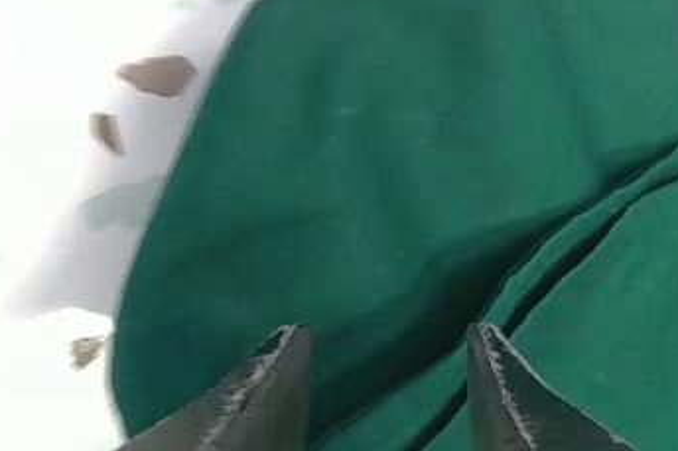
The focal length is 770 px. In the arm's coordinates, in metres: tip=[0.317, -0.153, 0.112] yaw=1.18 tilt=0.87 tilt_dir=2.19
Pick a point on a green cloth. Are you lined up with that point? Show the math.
Green cloth: at (509, 101)
Going straight down, the gripper lands at: (294, 282)
Error right in the picture ≈ 0.062 m
Error up in the picture ≈ 0.044 m
Picture right, in the arm's axes = (cos(yaw), sin(yaw)) = (cos(1.18), sin(1.18)) = (0.381, 0.925)
Picture up, in the arm's axes = (-sin(yaw), cos(yaw)) = (-0.925, 0.381)
Move = error right × picture right + error up × picture up = 0.062 × (0.381, 0.925) + 0.044 × (-0.925, 0.381) = (-0.017, 0.074) m
Target = tip + move = (0.317, -0.153) + (-0.017, 0.074) = (0.300, -0.079) m
Length of the move = √((-0.017)² + 0.074²) = 0.076 m
Lined up (within 0.02 m)? 0.076 ≥ 0.02, so no
